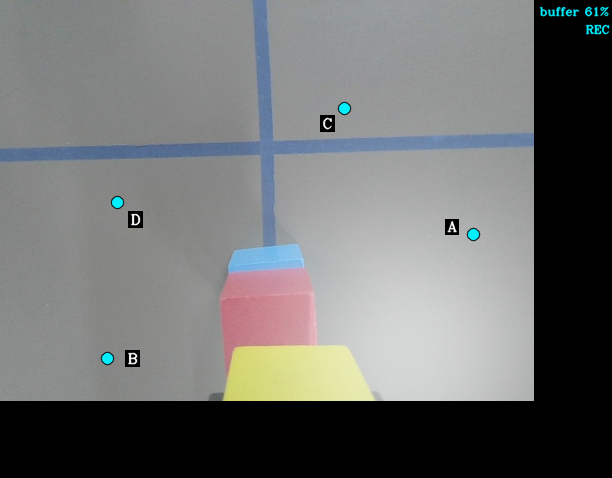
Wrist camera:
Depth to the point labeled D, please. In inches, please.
Approx. 11.4 in.
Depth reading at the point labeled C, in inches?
Approx. 11.0 in.
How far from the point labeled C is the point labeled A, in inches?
Approx. 5.3 in.
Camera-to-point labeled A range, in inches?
Approx. 11.3 in.
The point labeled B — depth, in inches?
Approx. 11.9 in.
